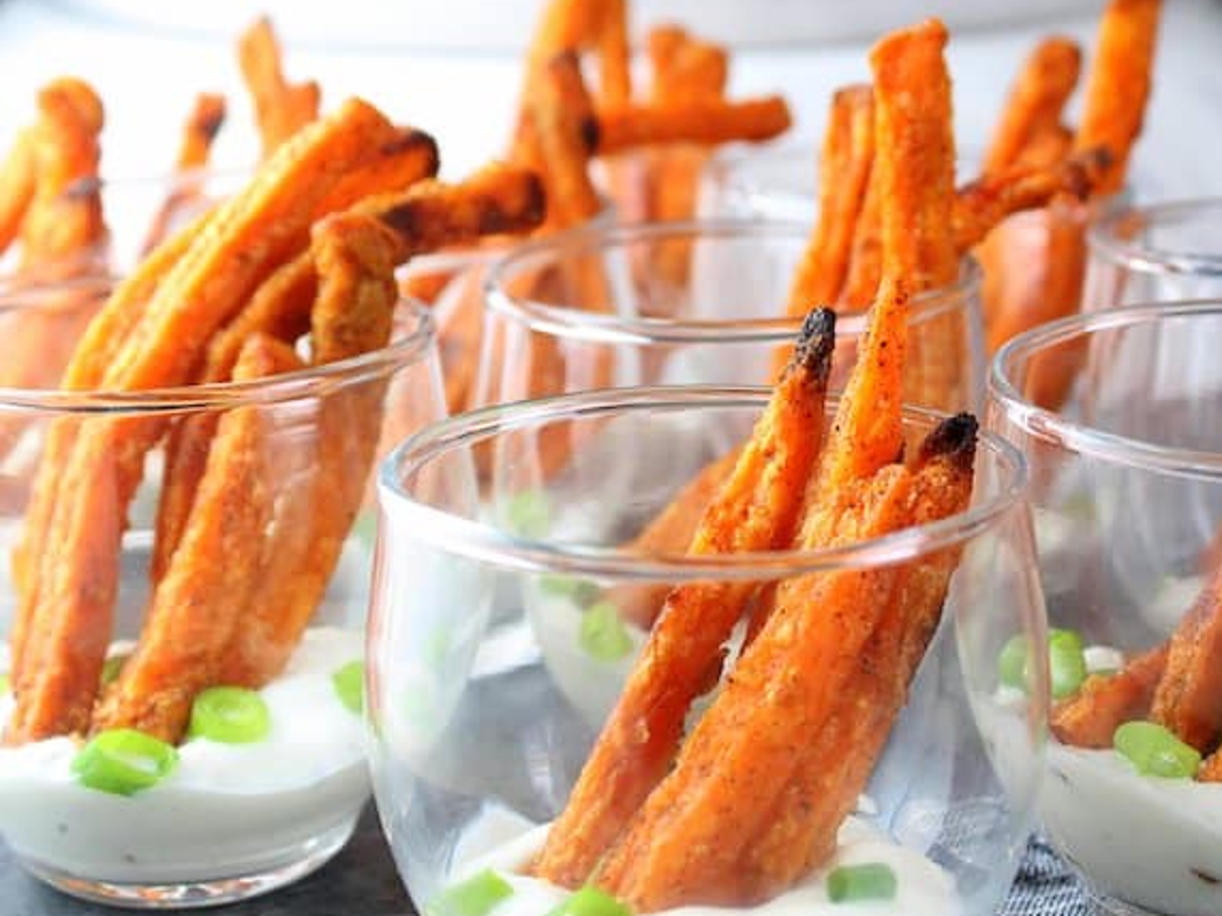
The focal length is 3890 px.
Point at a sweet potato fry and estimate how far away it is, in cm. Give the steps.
Location: (696, 613)
Endpoints: (563, 882), (829, 313)
Span in pixels = √((829 − 563)² + (882 − 313)²) = 628 px
True span ≈ 6.5 cm
Depth = focal length × true span / span in pixels = 3890 × 6.5 / 628 = 40.3 cm
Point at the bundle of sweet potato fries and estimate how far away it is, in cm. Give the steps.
Location: (795, 632)
Endpoints: (660, 908), (929, 35)
Span in pixels = √((929 − 660)² + (908 − 35)²) = 914 px
True span ≈ 9.3 cm
Depth = focal length × true span / span in pixels = 3890 × 9.3 / 914 = 39.6 cm
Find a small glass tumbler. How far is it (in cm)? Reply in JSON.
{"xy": [559, 670], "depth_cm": 40.6}
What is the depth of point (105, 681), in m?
0.454
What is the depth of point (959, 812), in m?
0.403
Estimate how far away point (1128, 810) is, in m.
0.428
